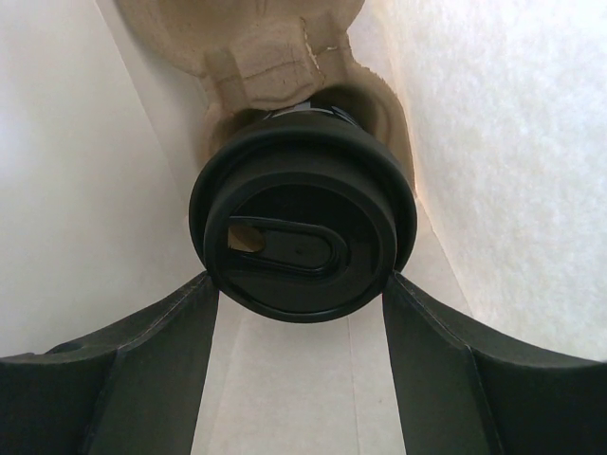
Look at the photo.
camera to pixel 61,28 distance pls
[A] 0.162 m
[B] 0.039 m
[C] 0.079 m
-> [A]
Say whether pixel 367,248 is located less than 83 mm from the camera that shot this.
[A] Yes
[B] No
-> [B]
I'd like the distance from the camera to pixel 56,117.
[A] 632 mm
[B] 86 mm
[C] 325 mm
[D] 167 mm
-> [D]
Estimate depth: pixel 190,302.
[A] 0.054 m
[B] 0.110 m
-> [B]
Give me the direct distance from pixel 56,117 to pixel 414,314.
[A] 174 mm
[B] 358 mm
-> [A]
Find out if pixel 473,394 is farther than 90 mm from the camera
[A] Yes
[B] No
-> [B]
